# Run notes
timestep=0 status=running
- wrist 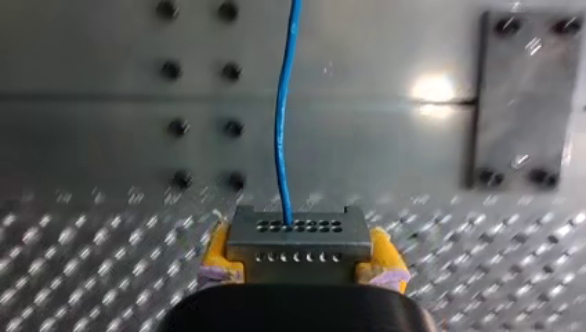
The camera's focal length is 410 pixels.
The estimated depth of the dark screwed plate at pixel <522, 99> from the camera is 0.220 metres.
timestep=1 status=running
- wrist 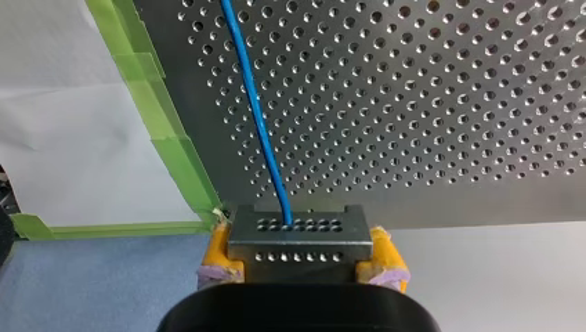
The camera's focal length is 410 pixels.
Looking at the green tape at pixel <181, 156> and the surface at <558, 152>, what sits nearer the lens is the surface at <558, 152>.
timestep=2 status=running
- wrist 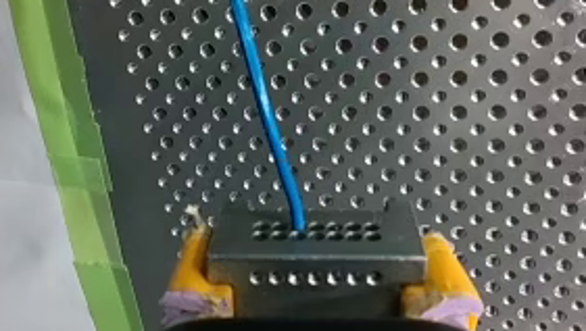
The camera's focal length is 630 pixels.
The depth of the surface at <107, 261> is 0.465 metres.
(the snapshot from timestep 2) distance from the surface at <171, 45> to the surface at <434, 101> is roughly 0.152 metres
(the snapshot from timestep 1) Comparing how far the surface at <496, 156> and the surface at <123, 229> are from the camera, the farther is the surface at <123, 229>.
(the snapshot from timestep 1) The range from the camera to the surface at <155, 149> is 0.438 metres.
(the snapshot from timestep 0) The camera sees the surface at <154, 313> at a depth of 0.251 metres.
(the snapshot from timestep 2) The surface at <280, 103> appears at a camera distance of 0.363 metres.
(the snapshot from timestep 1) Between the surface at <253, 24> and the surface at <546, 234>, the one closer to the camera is the surface at <253, 24>.
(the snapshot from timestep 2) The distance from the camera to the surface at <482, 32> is 0.314 metres.
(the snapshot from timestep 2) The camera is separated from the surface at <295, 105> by 0.362 metres.
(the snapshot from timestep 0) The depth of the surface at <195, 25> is 0.210 metres.
